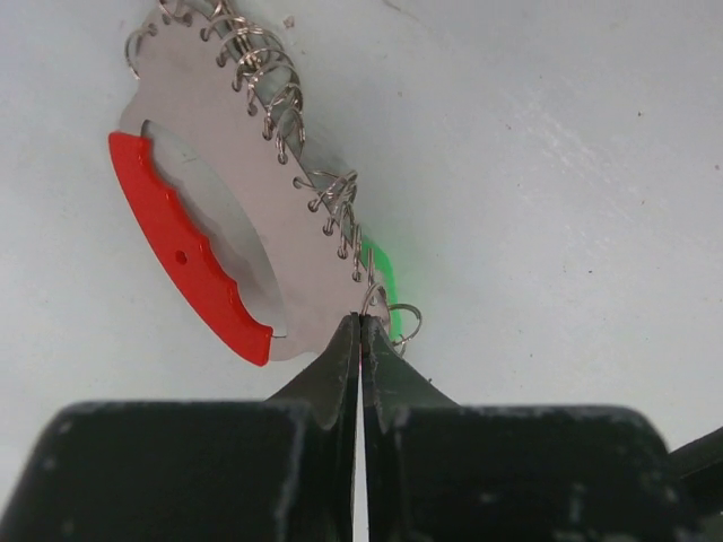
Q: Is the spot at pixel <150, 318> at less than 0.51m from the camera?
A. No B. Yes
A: B. Yes
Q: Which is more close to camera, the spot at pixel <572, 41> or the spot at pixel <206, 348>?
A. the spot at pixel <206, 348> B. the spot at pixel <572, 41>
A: B. the spot at pixel <572, 41>
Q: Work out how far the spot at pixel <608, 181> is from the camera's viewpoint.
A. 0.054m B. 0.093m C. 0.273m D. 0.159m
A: D. 0.159m
